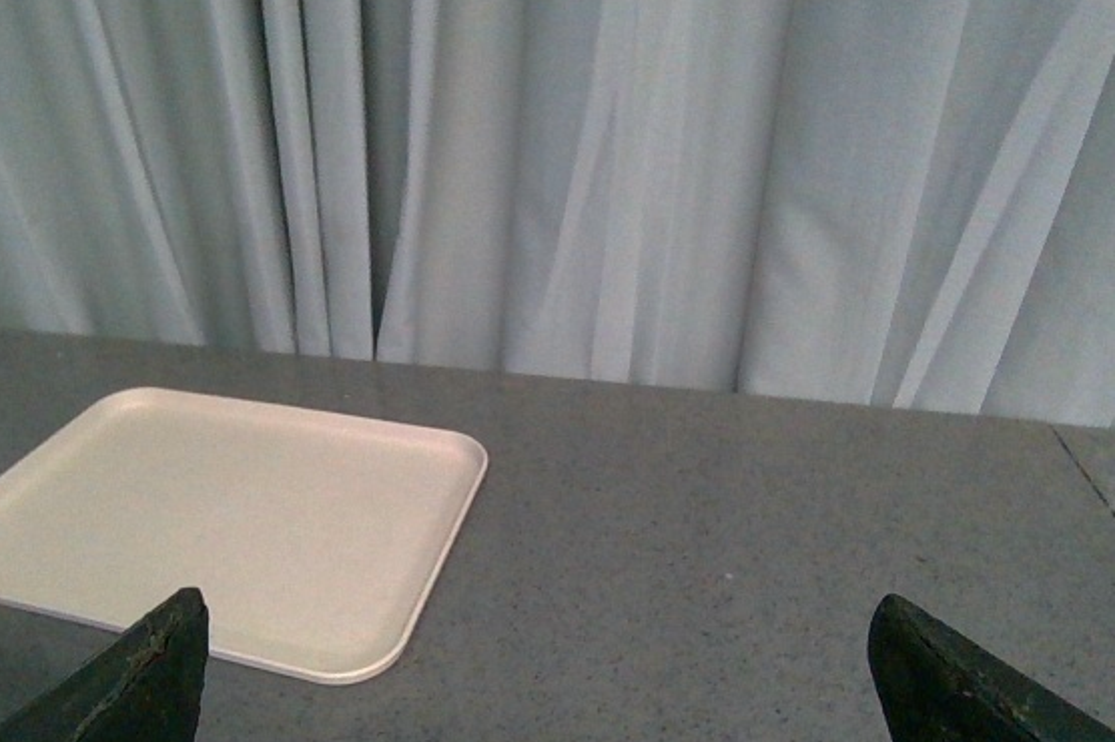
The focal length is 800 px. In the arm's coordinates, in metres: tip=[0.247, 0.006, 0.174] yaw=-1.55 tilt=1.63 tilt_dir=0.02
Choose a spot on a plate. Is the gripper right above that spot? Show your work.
Plate: pixel (215, 516)
Going straight down, the gripper lands: below the image
Gap right in the image: about -0.178 m
Gap up in the image: about 0.350 m
Image right, in the arm's axes = (cos(yaw), sin(yaw)) = (cos(-1.55), sin(-1.55)) = (0.021, -1.000)
Image up, in the arm's axes = (-sin(yaw), cos(yaw)) = (1.000, 0.021)
Move = gap right * image right + gap up * image up = -0.178 * (0.021, -1.000) + 0.350 * (1.000, 0.021) = (0.346, 0.185) m
New position = tip + move = (0.247, 0.006) + (0.346, 0.185) = (0.593, 0.191) m
Distance to move = sqrt(0.346^2 + 0.185^2) = 0.392 m
Lined up (within 0.02 m)? 0.392 >= 0.02, so no
